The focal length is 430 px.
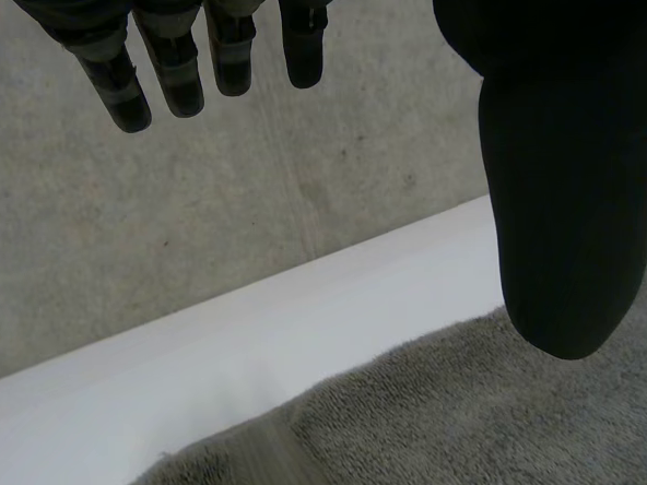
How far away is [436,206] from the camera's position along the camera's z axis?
78.8 cm

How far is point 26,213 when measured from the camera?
0.541 m

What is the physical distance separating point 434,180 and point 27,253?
2.107 ft

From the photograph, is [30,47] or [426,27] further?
[426,27]

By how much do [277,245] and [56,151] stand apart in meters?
0.324

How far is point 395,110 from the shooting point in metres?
0.737

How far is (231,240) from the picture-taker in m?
0.648

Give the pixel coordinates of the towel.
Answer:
[493,423]

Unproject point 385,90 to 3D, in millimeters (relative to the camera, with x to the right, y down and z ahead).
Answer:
(104, -256, 725)

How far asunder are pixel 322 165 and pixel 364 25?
23.8cm

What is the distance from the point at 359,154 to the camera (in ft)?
2.356

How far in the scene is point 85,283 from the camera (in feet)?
1.887

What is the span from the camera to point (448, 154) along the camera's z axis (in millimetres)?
789

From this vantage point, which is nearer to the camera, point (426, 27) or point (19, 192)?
point (19, 192)

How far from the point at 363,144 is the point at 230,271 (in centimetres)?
30.2

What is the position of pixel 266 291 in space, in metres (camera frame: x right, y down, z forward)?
(-0.082, 0.070, 0.613)

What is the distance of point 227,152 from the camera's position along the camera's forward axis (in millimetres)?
633
